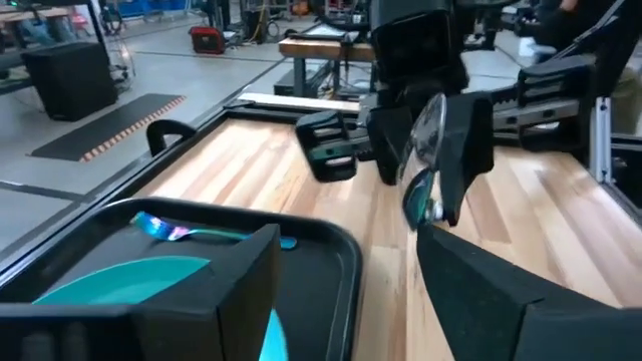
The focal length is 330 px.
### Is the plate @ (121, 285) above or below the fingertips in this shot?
below

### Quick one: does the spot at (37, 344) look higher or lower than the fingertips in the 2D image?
lower

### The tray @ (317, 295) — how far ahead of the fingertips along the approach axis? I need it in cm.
18.6 centimeters

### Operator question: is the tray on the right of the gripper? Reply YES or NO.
NO

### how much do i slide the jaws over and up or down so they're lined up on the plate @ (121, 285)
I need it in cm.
left by 21.0 centimeters, down by 14.9 centimeters

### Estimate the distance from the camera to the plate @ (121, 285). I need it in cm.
31.9 centimeters

